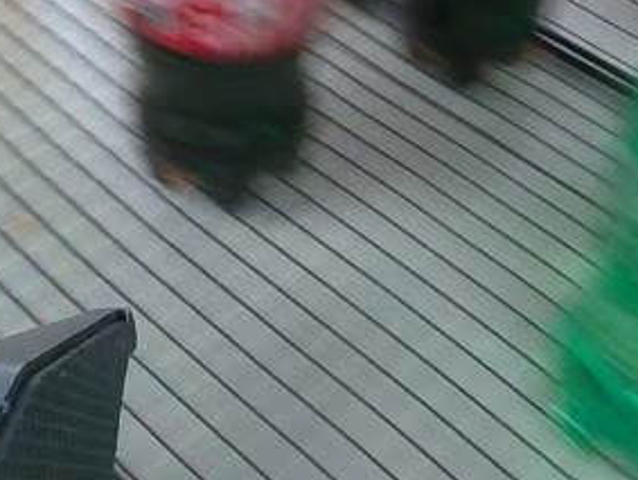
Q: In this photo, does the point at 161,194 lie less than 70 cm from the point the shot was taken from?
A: yes
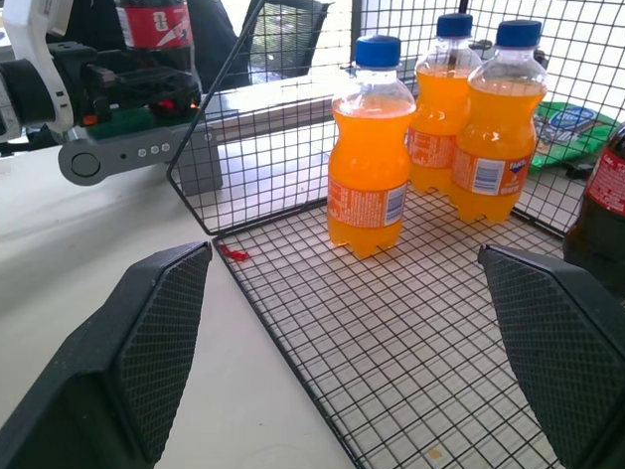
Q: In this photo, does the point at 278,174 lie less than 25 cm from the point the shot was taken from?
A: no
